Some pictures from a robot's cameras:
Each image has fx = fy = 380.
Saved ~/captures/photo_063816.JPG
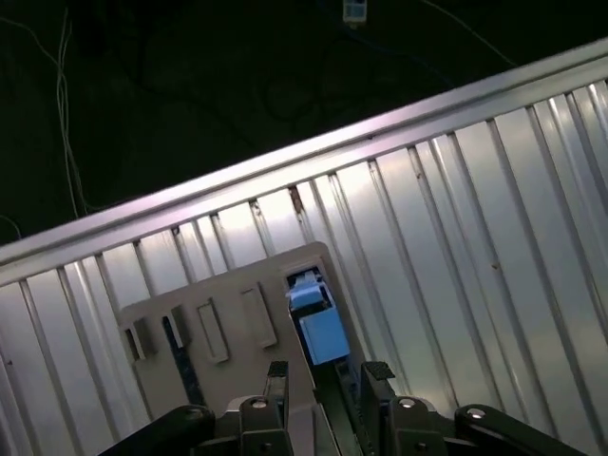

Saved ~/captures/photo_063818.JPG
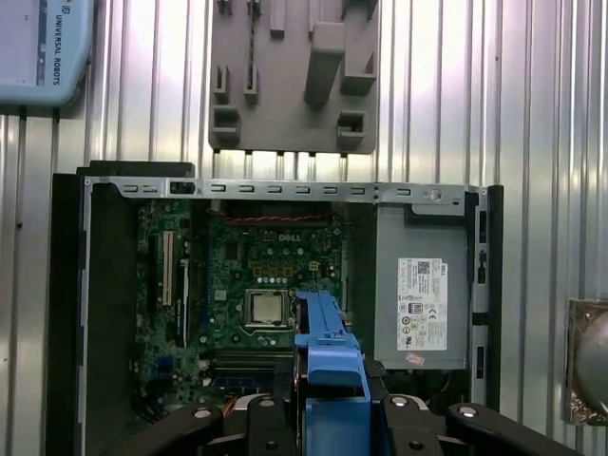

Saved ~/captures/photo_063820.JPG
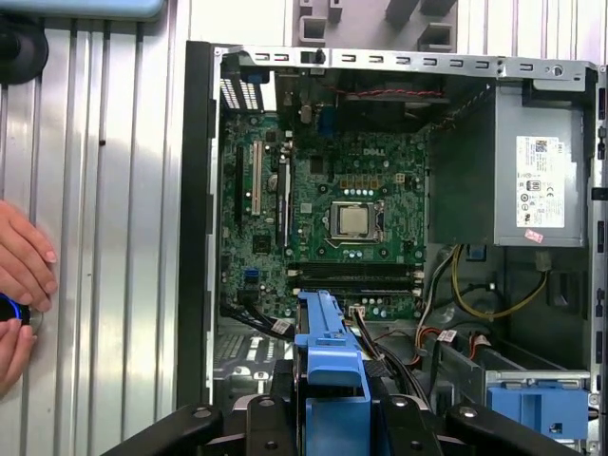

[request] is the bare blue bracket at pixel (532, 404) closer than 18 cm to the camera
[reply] No.
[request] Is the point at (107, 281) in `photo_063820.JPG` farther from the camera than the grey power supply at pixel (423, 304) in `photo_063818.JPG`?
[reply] Yes.
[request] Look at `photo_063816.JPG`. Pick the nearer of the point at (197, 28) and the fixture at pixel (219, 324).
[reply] The fixture at pixel (219, 324).
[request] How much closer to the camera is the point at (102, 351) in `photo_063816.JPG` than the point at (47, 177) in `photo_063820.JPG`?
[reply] 9.6 cm.
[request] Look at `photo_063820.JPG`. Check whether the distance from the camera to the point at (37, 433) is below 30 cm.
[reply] No.
